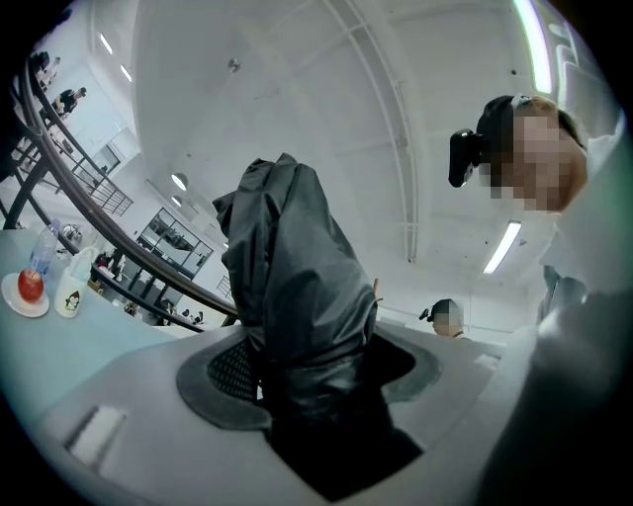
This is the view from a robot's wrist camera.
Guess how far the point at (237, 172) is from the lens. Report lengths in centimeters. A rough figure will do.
374 centimeters, roughly.

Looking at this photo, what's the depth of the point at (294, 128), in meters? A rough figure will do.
Close to 2.27 meters.

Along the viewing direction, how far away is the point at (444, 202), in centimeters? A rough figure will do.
Around 199 centimeters.

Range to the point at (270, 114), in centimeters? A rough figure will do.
That's 213 centimeters.

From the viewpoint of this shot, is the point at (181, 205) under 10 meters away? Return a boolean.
true

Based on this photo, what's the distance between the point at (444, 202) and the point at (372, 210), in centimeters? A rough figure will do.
It's about 141 centimeters.

